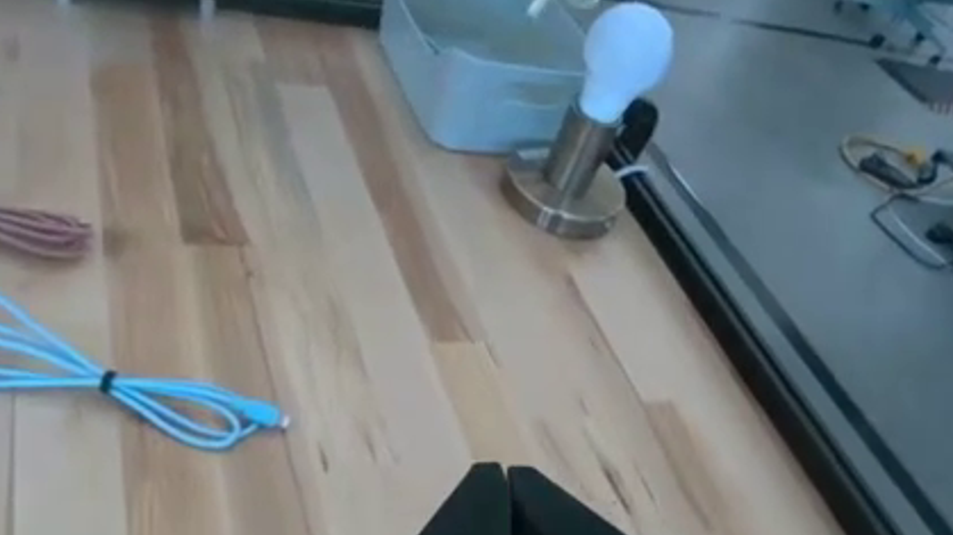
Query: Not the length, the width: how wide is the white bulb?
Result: 0.054 metres
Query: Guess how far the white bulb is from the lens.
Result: 0.480 metres
